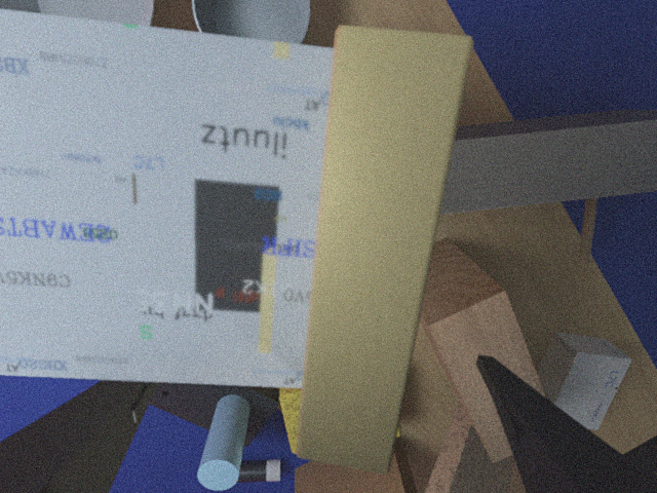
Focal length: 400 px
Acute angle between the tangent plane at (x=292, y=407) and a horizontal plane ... 0°
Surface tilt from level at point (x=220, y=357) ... 0°
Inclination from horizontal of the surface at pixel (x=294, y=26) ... 0°
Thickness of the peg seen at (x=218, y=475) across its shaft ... 1.1 inches
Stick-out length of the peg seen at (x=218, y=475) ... 2.6 inches
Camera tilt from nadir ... 20°
